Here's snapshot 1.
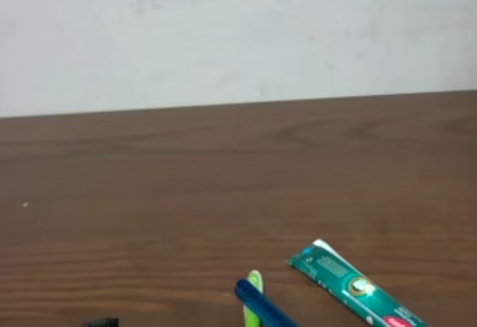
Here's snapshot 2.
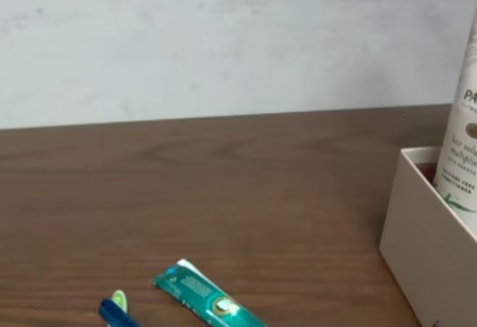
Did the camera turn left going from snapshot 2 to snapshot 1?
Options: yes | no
yes
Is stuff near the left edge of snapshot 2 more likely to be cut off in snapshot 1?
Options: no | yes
no
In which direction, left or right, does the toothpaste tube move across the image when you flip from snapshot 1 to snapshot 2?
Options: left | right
left
